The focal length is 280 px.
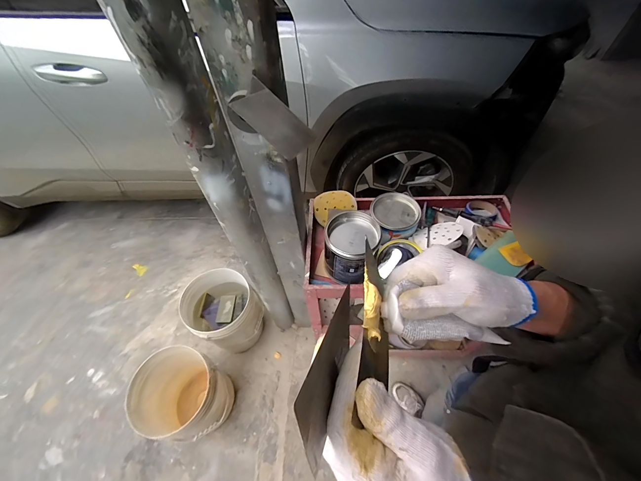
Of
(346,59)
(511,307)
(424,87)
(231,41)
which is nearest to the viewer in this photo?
(511,307)

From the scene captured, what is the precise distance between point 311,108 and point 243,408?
1.32m

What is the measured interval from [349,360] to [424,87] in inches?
44.09

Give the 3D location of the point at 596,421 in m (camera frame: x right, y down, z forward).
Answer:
(0.226, 0.148, 0.232)

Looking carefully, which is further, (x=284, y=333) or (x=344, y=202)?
(x=284, y=333)

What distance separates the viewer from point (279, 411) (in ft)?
4.18

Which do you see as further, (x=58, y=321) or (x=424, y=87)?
(x=58, y=321)

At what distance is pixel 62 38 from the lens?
986 mm

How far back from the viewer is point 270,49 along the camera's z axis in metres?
0.44

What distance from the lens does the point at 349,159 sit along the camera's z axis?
1.33m

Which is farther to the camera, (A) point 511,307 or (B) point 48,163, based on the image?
(B) point 48,163

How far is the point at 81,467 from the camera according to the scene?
46.24 inches

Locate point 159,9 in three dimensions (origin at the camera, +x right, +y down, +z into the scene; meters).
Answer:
(-0.224, -0.321, 0.396)

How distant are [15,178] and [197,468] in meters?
1.63

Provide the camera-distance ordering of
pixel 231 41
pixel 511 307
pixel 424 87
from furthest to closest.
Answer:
1. pixel 424 87
2. pixel 231 41
3. pixel 511 307

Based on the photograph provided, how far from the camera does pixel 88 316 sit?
5.095 ft

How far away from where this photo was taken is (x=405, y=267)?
0.873ft

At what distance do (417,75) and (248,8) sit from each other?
984 millimetres

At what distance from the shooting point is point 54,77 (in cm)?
103.6

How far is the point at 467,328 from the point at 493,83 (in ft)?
3.92

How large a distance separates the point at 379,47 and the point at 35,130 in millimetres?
1472

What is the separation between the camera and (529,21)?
1103 mm

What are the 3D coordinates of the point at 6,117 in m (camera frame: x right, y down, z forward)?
(-1.285, -0.502, 1.163)
